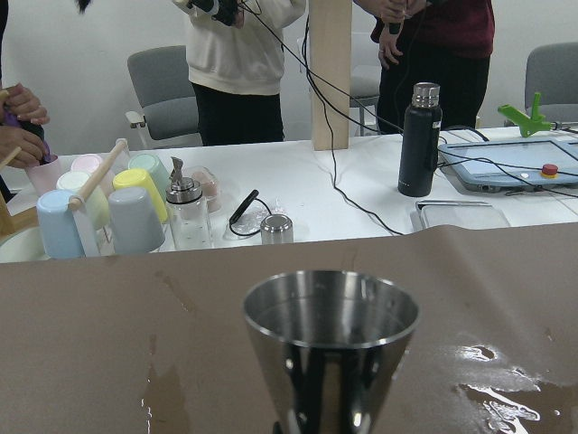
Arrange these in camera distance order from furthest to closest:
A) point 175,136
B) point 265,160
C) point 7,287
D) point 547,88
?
point 175,136, point 547,88, point 265,160, point 7,287

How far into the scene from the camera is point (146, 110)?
205.2 cm

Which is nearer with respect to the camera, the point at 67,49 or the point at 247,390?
the point at 247,390

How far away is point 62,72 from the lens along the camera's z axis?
7.047 ft

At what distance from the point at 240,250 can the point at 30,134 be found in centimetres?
58.0

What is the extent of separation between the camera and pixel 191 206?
62.5 centimetres

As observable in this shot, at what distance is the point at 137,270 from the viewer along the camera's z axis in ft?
1.982

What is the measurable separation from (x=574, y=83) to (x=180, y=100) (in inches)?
70.93

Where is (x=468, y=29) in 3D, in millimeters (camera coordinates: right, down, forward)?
(562, -598, 1318)

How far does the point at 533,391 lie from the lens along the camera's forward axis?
0.398 metres

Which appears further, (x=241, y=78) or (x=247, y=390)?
(x=241, y=78)

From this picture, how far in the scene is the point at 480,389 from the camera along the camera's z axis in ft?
1.325

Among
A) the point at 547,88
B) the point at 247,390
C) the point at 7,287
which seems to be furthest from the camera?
the point at 547,88

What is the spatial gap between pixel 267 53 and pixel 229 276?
3.091ft

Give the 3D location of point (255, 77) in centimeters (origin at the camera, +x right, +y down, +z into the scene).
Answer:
(-10.9, -45.0, 133.1)

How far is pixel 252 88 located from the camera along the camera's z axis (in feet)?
4.420

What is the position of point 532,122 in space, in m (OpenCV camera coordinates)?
(0.659, -0.263, 1.137)

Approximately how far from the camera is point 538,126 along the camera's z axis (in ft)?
3.722

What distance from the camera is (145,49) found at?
215.3 centimetres

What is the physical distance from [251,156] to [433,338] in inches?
34.95

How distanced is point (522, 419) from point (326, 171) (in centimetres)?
82.5

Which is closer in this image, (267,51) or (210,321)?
(210,321)

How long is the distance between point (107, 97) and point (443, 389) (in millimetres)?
2296
